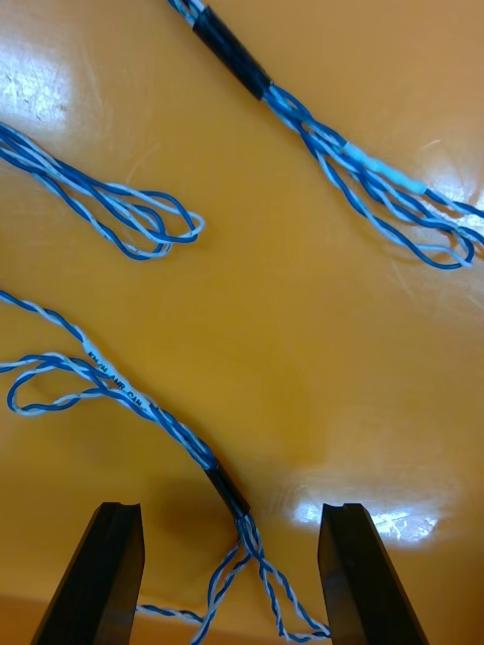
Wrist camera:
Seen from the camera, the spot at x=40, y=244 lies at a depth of 9.7 cm.
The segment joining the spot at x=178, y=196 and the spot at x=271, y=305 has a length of 3.5 cm.
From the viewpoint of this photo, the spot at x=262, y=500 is 11.9 cm away.
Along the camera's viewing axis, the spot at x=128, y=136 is 9.0 cm out.
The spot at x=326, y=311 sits 10.3 cm from the camera.
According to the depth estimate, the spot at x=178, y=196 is 9.4 cm from the camera.
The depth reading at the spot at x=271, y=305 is 10.2 cm.
